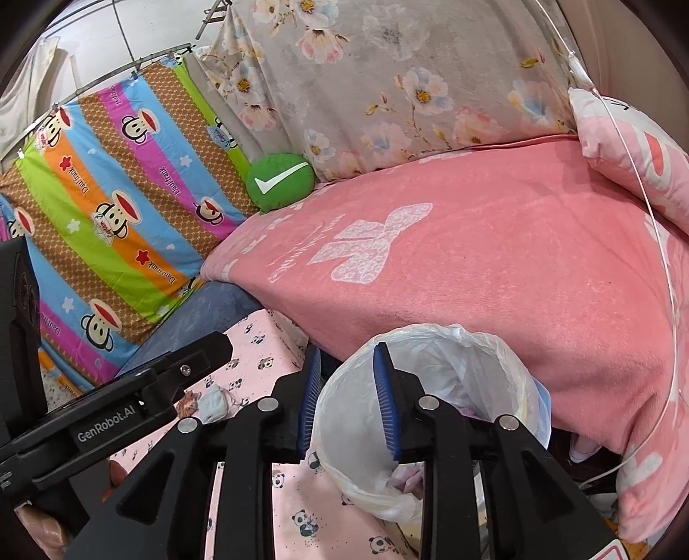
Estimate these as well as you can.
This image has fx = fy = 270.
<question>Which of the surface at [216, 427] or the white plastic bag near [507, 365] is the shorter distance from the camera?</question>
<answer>surface at [216, 427]</answer>
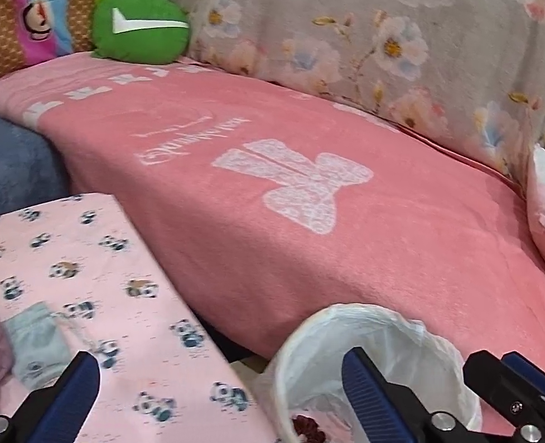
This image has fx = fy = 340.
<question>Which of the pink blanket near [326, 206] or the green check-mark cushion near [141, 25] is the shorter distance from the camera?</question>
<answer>pink blanket</answer>
